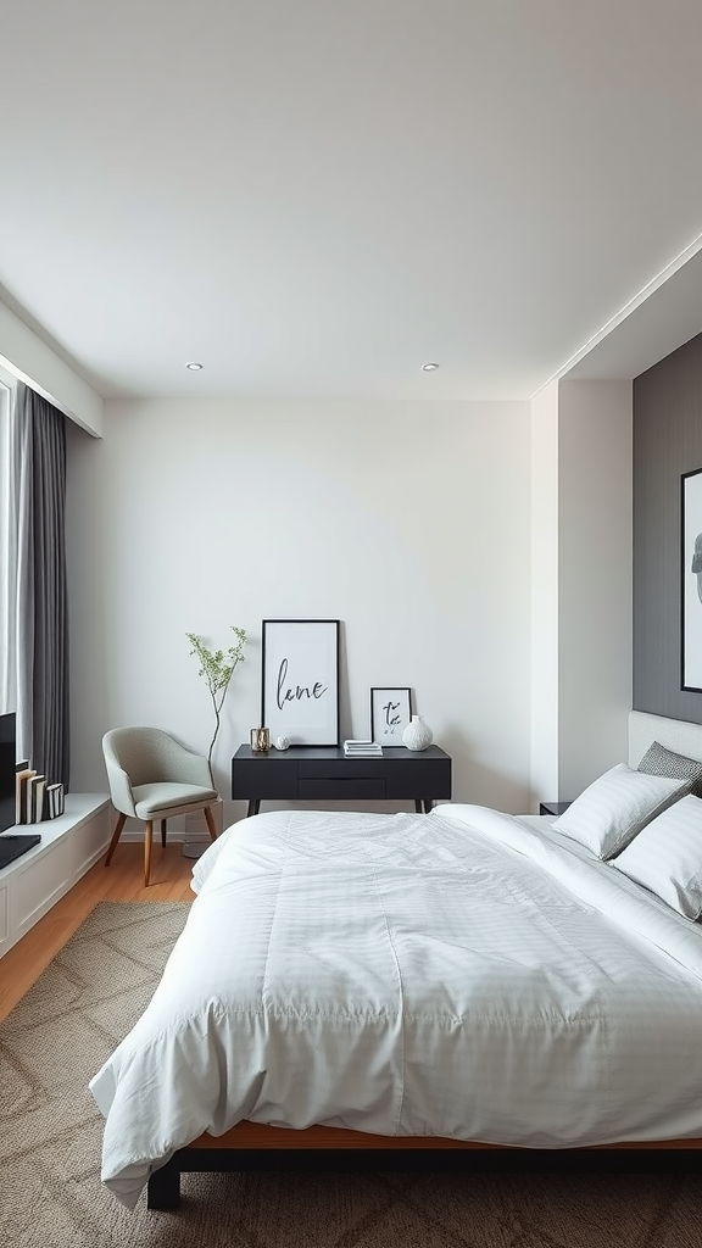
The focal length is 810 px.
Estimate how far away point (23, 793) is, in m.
4.039
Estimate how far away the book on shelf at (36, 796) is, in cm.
408.6
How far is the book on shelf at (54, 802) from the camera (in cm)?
421.1
